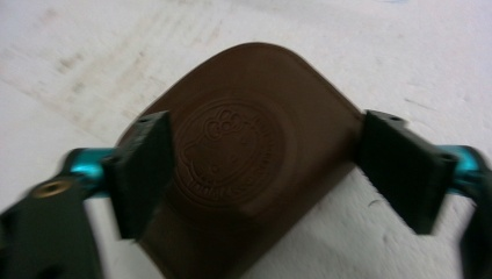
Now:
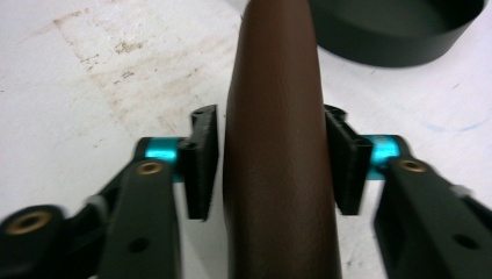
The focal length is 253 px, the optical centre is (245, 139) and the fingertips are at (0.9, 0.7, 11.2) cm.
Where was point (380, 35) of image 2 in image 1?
out of view
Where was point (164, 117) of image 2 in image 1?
[127, 110]
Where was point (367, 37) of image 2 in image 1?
out of view
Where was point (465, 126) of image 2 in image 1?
out of view
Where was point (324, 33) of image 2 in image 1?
out of view
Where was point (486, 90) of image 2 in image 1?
out of view
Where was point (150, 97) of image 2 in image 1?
[107, 98]
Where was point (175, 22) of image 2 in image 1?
[104, 18]
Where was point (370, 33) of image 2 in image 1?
out of view
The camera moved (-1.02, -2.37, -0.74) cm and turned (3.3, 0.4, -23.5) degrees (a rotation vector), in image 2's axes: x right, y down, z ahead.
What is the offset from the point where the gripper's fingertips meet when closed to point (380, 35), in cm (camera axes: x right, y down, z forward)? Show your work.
In image 1: out of view, so can't triangulate
Depth by eye: about 17.4 cm
Right of the camera = (x - centre x) * depth / focal length = (380 - 245) * 17.4 / 253 = 9.3 cm
Down from the camera = (y - centre y) * depth / focal length = (35 - 139) * 17.4 / 253 = -7.2 cm
From the fingertips = (right, down, depth) - fingertips = (9.3, -7.2, 17.4) - (0.9, 0.7, 11.2) = (8.4, -7.9, 6.2) cm
Would closing now pinch that exact spot? no
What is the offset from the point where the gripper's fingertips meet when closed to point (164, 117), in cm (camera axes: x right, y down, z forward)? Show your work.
In image 1: (127, 110)
Lens distortion: small
With the camera's turn undone = (127, 110) rotated by (-3.3, -0.4, 23.5) degrees = (144, 80)
Disparity in y = 80 - 117 = -37 px
Pixels from centre = 80 - 139 = -59 px
Depth = (focal length * move down - pixels from centre * move ahead) / disparity = (253 * (-2.37) - (-59) * (-0.74)) / (-37) = (-599.61 - 43.66) / (-37) = -643.27 / (-37) = 17.4 cm
Right of the camera = (x - centre x) * depth / focal length = (164 - 245) * 17.4 / 253 = -5.6 cm
Down from the camera = (y - centre y) * depth / focal length = (117 - 139) * 17.4 / 253 = -1.5 cm
From the fingertips = (right, down, depth) - fingertips = (-5.6, -1.5, 17.4) - (0.9, 0.7, 11.2) = (-6.5, -2.2, 6.2) cm
Would closing now pinch that exact spot? no
